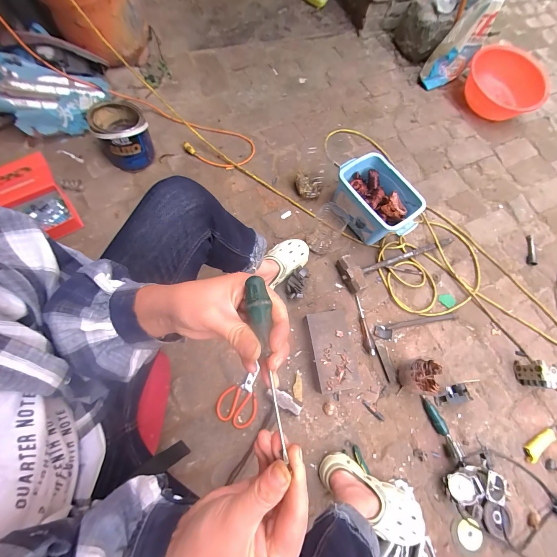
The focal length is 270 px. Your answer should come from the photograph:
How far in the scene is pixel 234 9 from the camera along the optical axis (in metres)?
1.069

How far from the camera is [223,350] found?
0.807m

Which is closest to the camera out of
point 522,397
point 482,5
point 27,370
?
point 27,370

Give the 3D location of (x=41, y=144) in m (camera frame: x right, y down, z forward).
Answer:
(-0.772, -0.436, 0.873)

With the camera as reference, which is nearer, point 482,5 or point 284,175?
point 284,175

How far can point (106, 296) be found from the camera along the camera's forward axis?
0.293 metres

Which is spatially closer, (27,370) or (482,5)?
(27,370)

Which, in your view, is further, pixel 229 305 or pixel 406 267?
pixel 406 267

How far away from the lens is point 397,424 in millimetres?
782

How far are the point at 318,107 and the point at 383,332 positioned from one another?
0.973m

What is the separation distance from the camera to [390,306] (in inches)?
35.83

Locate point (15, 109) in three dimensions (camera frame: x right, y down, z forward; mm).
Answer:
(-790, -508, 804)

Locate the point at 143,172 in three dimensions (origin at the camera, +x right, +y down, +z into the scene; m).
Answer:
(-0.467, -0.366, 0.927)

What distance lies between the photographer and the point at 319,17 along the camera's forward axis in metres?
1.287

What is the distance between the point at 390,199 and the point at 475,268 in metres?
0.422

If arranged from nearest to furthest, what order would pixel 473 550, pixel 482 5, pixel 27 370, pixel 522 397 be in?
pixel 27 370
pixel 473 550
pixel 522 397
pixel 482 5

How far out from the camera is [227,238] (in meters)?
0.511

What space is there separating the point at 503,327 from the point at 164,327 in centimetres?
109.8

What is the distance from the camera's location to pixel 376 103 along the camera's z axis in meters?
1.224

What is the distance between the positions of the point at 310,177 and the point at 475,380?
85.0cm

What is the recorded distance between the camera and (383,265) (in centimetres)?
92.9

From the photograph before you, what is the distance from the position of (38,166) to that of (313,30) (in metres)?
1.312

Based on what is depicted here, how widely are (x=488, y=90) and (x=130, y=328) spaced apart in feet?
5.799
